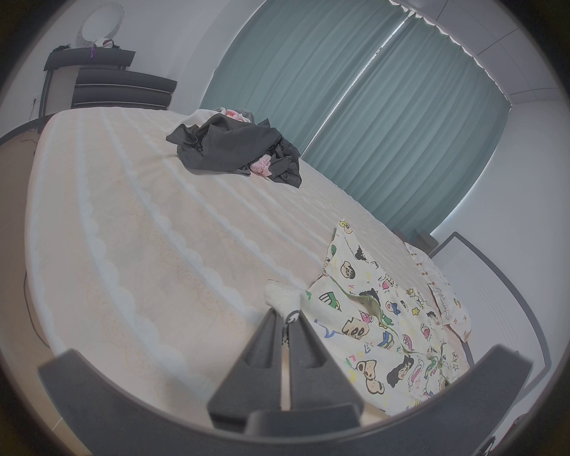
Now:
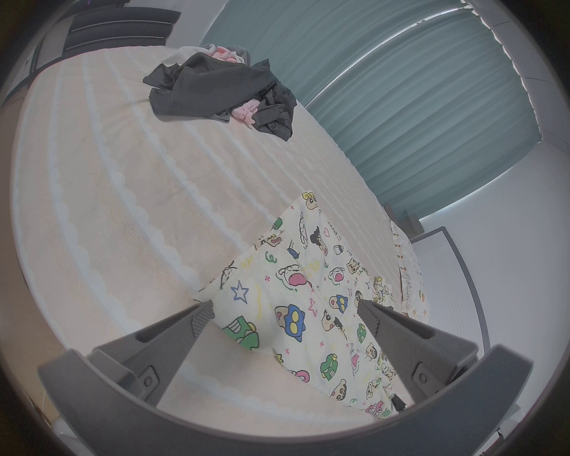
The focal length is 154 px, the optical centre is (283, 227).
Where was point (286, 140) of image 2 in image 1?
[298, 187]
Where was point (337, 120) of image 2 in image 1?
[330, 163]
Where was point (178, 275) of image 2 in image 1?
[243, 316]
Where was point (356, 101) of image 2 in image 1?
[344, 142]
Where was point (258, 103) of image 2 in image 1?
[270, 157]
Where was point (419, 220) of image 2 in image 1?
[430, 234]
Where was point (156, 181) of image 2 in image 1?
[202, 226]
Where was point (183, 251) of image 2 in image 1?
[244, 291]
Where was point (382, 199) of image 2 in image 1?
[390, 226]
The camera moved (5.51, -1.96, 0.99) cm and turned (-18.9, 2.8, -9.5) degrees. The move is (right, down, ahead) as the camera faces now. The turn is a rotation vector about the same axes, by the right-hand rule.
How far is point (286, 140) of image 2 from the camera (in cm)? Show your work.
In image 1: (298, 187)
Lens distortion: too large to triangulate
Depth ≈ 45.2 cm
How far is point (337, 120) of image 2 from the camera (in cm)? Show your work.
In image 1: (330, 163)
Lens distortion: too large to triangulate
Depth ≈ 119.2 cm
